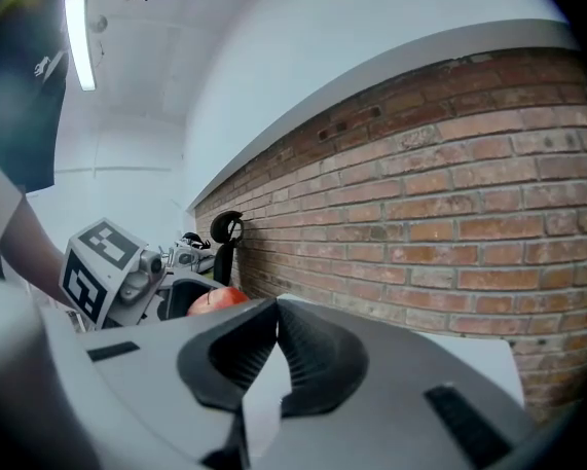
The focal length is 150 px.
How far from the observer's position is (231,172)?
2.855 ft

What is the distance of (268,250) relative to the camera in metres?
0.772

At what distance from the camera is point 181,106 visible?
5.091 ft

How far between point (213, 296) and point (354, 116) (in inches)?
21.99

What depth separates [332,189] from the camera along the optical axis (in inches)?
19.24

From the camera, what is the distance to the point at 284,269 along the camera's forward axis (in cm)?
70.0

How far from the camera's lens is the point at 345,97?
13.48 inches

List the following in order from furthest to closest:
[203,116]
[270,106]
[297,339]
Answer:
[203,116] → [270,106] → [297,339]

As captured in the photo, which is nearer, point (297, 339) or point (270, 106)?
point (297, 339)

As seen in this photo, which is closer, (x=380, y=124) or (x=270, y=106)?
(x=380, y=124)

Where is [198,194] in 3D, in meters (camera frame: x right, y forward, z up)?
(-0.854, 1.236, 0.357)

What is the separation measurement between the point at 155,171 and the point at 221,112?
1.761m

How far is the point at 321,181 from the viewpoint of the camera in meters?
0.511

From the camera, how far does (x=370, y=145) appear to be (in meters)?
0.376

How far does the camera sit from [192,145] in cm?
135.9

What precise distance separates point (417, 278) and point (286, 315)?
40.1cm

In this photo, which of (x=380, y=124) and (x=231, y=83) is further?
(x=231, y=83)

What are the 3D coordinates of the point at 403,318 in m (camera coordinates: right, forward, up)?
(0.306, 0.360, -0.234)

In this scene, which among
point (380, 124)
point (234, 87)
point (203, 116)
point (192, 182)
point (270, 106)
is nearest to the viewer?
point (380, 124)

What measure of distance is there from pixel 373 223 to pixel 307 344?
40.2cm

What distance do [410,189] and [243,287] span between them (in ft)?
3.515

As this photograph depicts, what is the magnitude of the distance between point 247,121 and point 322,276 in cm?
70.3

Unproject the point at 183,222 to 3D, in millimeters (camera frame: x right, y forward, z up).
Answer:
(-1577, 1932, 162)
